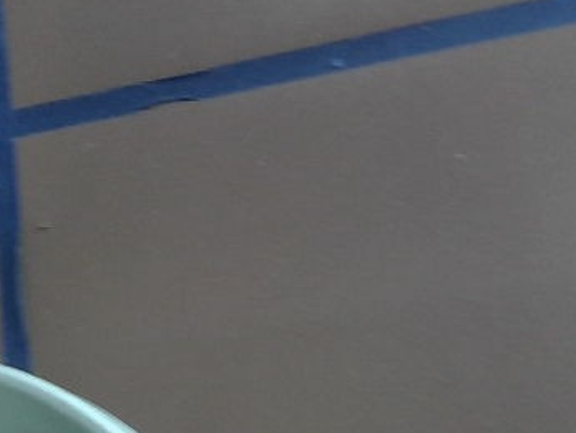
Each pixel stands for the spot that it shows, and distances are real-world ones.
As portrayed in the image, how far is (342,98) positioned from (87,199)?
3.47 inches

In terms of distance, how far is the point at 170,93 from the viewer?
0.824 feet

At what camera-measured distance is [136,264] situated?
24.2 cm

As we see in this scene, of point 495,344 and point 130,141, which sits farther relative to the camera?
point 130,141

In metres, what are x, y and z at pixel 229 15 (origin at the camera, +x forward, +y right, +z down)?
(0.254, -0.019, -0.065)

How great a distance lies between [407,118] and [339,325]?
67mm

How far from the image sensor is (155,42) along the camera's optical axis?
255mm

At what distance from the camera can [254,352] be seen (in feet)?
0.768

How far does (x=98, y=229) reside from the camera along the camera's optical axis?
246mm

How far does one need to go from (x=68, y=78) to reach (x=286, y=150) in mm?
78

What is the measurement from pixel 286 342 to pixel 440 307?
47 mm

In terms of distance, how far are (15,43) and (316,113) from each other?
0.348 feet

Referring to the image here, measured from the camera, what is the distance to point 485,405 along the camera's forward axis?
226mm

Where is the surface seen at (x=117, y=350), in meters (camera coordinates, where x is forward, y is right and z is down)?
(0.238, -0.054, 0.043)

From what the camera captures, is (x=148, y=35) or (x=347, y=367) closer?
(x=347, y=367)

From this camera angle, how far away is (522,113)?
0.240 m

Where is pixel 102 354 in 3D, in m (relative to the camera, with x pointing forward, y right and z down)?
(0.238, -0.059, 0.044)

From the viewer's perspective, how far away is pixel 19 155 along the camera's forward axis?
0.253 metres

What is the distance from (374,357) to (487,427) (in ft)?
0.121

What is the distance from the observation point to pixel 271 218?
0.241 meters
